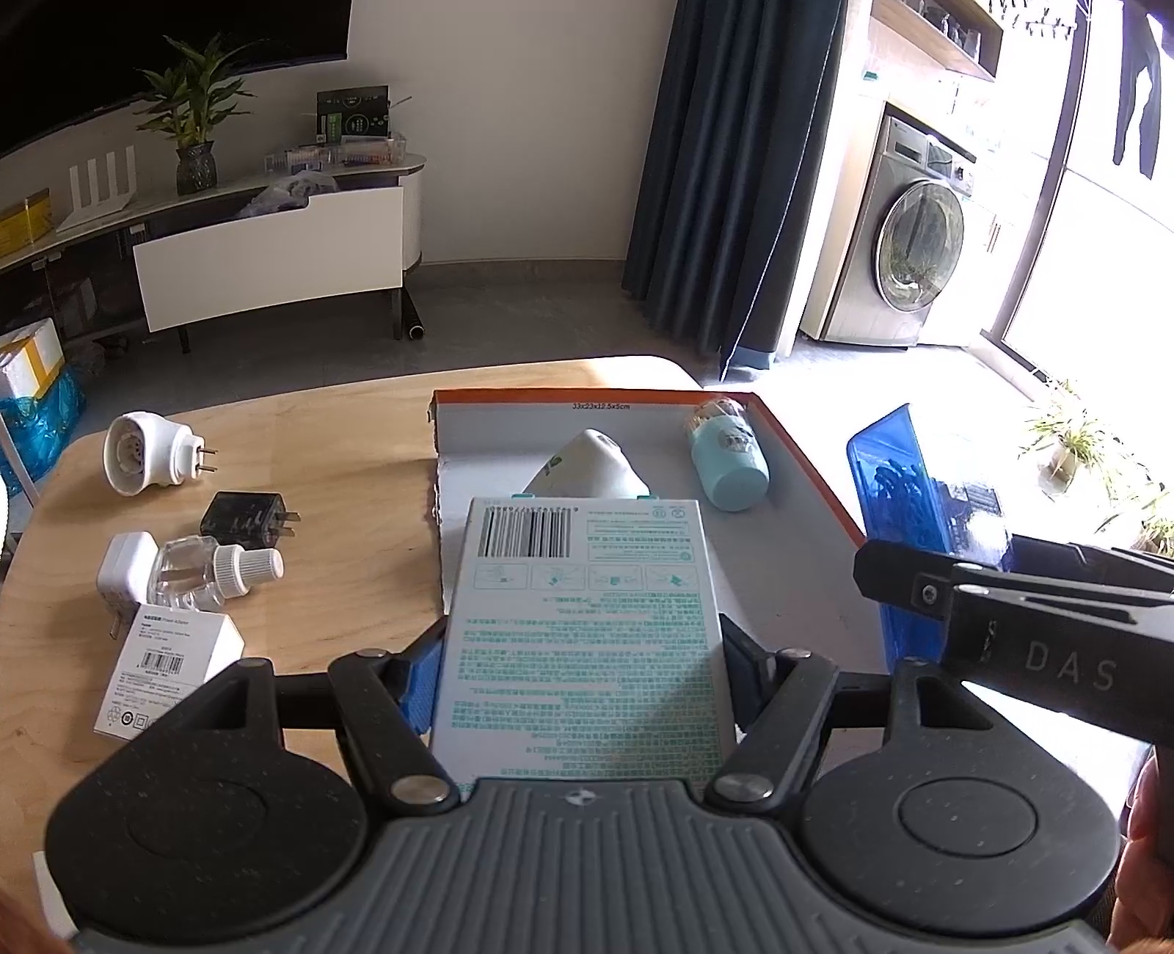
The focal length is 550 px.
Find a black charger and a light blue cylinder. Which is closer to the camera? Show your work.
Black charger: pixel (246, 518), depth ≈ 26.2 cm
Light blue cylinder: pixel (731, 459), depth ≈ 31.9 cm
Depths: 26.2 < 31.9
Answer: black charger
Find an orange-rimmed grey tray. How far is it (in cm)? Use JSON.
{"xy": [815, 544], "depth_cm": 30.2}
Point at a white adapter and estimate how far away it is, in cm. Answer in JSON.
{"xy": [125, 573], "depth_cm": 19.8}
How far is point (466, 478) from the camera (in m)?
0.334
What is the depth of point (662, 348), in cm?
135.0
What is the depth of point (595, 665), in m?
0.117
